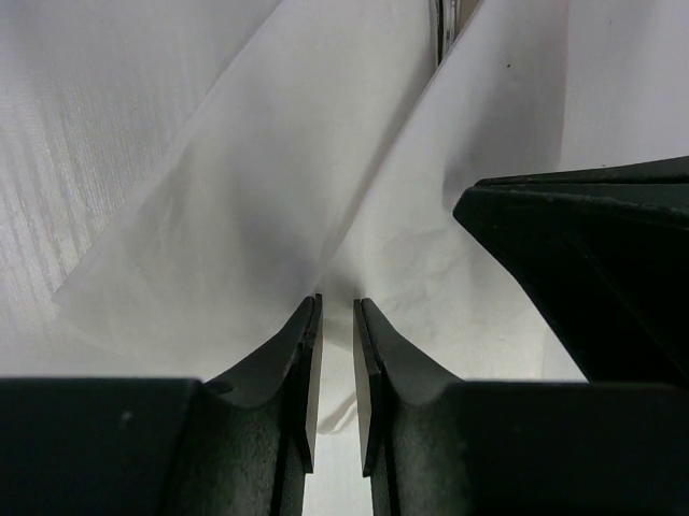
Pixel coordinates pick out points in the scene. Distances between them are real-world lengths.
Distance of point 465,348 relative to point 245,37?
Approximately 144 mm
From the camera's point of view, is point 427,99 or point 546,186 farther away?
Point 427,99
Calculate the distance from point 546,186 to point 383,224.
Approximately 55 mm
Under 300 mm from the camera, point 421,263?
Yes
Range to point 465,348?
Approximately 182 mm
Which one's further back, point 245,37 or point 383,224?
Point 383,224
